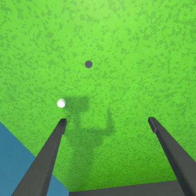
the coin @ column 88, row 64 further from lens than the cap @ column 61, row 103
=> Nope
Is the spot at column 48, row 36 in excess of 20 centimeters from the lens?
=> Yep
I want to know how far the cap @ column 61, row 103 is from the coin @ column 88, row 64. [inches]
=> Estimated: 6.8 inches.
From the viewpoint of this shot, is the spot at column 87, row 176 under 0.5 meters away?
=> Nope
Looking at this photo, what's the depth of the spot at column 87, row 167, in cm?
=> It's 73.0 centimeters away.
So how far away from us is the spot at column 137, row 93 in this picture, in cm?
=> The camera is 44.9 centimeters from the spot at column 137, row 93.
